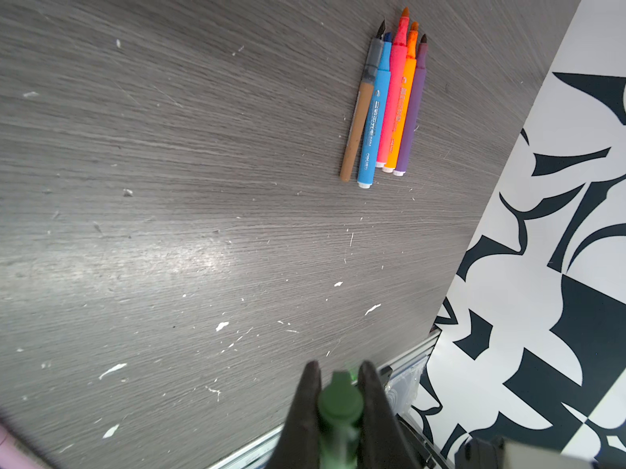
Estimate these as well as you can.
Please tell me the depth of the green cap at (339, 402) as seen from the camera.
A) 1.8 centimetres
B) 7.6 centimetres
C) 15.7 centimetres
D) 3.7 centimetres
B)
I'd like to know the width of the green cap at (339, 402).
1.3 centimetres.
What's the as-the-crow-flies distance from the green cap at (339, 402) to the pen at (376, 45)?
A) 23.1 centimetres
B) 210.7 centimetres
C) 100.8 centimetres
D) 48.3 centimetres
A)
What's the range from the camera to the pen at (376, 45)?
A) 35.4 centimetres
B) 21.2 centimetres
B)
